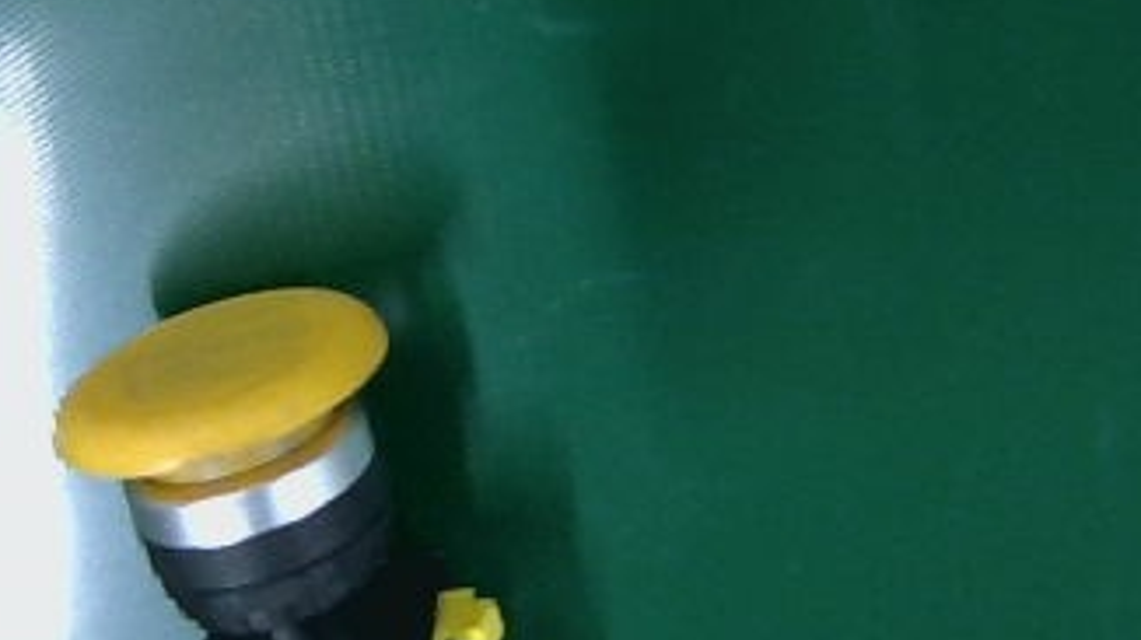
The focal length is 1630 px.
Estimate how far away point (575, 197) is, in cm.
20.2
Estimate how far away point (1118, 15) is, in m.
0.20
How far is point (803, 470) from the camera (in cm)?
21.4
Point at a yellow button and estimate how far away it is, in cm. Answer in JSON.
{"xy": [229, 379], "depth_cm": 18.5}
